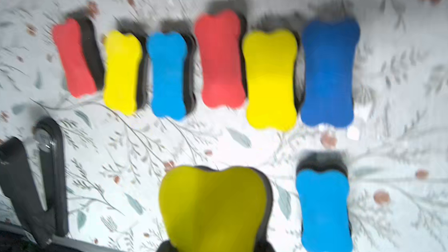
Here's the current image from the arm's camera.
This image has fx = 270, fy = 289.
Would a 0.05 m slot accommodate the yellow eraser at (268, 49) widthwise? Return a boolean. True
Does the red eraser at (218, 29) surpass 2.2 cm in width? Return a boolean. True
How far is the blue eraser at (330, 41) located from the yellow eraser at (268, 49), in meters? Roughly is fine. 0.04 m.
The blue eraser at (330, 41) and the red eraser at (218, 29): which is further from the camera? The red eraser.
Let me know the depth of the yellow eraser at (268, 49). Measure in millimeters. 194 mm.
